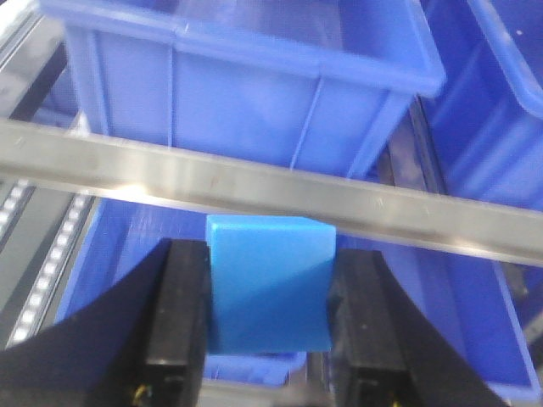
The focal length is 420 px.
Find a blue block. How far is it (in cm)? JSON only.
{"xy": [271, 284], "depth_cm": 11.5}
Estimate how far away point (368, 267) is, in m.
0.106
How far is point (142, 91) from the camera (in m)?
0.421
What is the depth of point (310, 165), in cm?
48.6
